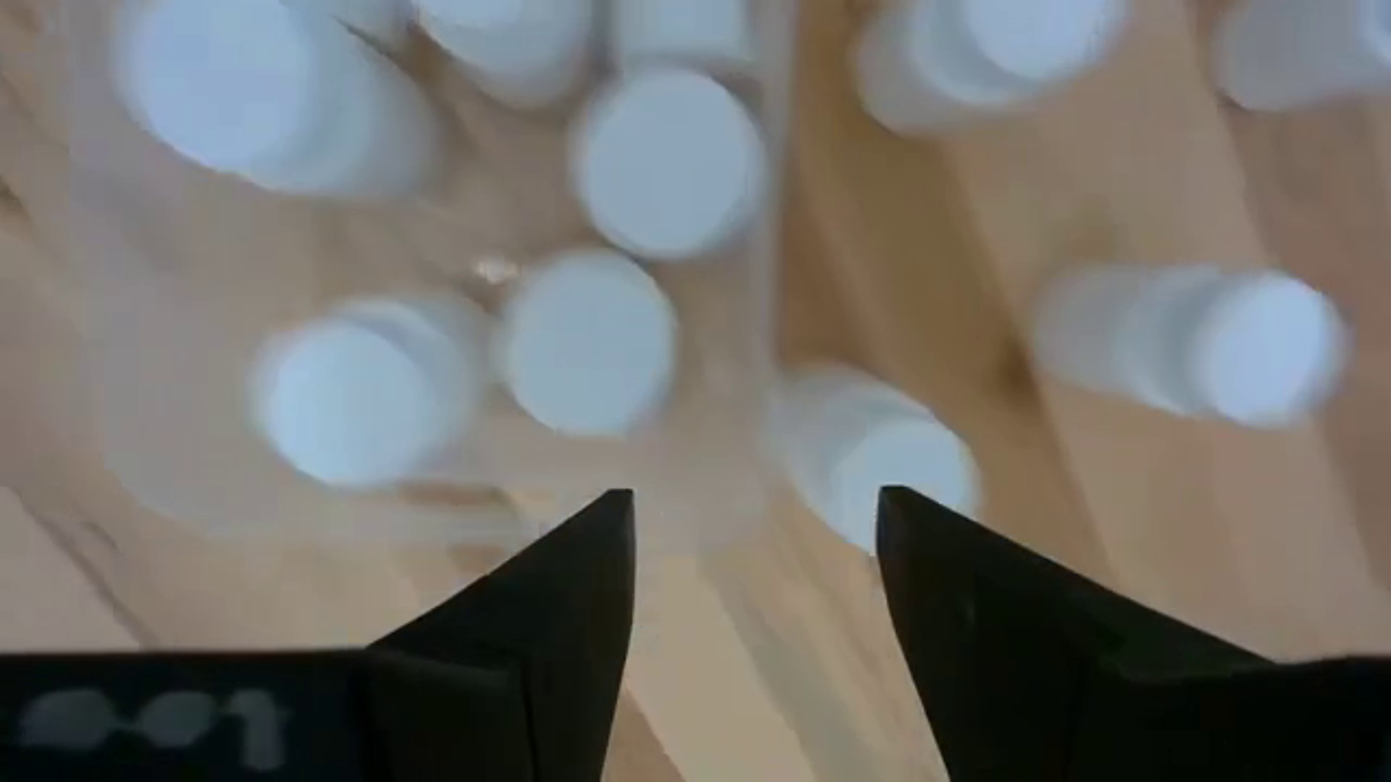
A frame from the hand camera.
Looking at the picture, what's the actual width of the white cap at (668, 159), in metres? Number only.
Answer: 0.039
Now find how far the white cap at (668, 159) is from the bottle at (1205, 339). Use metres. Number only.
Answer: 0.133
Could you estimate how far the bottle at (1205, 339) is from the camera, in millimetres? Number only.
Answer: 166
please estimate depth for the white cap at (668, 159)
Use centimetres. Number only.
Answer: 14.3
